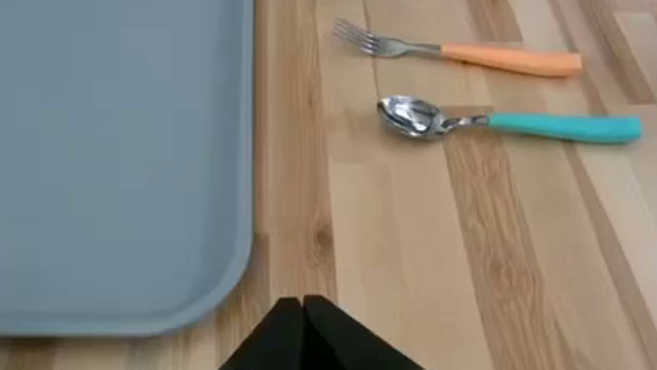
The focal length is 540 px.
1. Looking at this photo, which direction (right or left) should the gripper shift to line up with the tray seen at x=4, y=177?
left
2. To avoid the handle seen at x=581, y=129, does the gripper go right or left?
left
